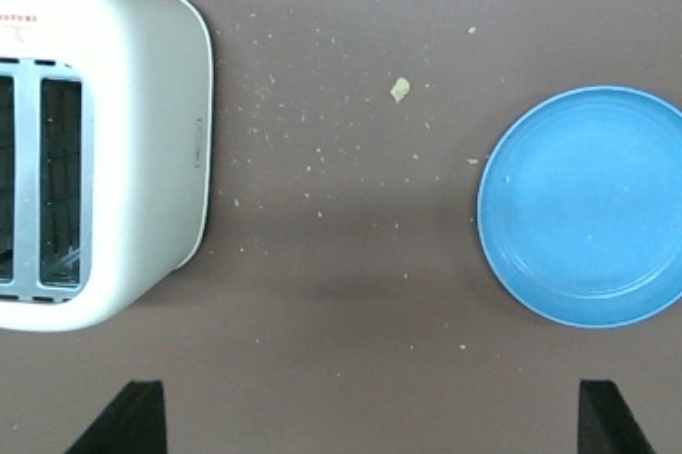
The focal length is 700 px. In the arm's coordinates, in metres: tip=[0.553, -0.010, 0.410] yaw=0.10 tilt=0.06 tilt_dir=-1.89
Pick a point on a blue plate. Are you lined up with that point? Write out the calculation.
Blue plate: at (599, 199)
Where the gripper would land: (418, 136)
Offset right in the picture: about 0.148 m
Offset up in the picture: about -0.055 m
Picture right, in the arm's axes = (cos(yaw), sin(yaw)) = (cos(0.10), sin(0.10)) = (0.995, 0.100)
Picture up, in the arm's axes = (-sin(yaw), cos(yaw)) = (-0.100, 0.995)
Move = offset right * picture right + offset up * picture up = 0.148 * (0.995, 0.100) + (-0.055) * (-0.100, 0.995) = (0.153, -0.040) m
Target = tip + move = (0.553, -0.010) + (0.153, -0.040) = (0.706, -0.050) m
Length of the move = sqrt(0.153^2 + (-0.040)^2) = 0.158 m
Lined up (within 0.02 m)? 0.158 >= 0.02, so no
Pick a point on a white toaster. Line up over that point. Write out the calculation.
White toaster: at (69, 132)
Where the gripper would land: (418, 136)
Offset right in the picture: about -0.217 m
Offset up in the picture: about 0.027 m
Picture right, in the arm's axes = (cos(yaw), sin(yaw)) = (cos(0.10), sin(0.10)) = (0.995, 0.100)
Picture up, in the arm's axes = (-sin(yaw), cos(yaw)) = (-0.100, 0.995)
Move = offset right * picture right + offset up * picture up = -0.217 * (0.995, 0.100) + 0.027 * (-0.100, 0.995) = (-0.219, 0.005) m
Target = tip + move = (0.553, -0.010) + (-0.219, 0.005) = (0.334, -0.005) m
Length of the move = sqrt((-0.219)^2 + 0.005^2) = 0.219 m
Lined up before moving (within 0.02 m)? 0.219 >= 0.02, so no
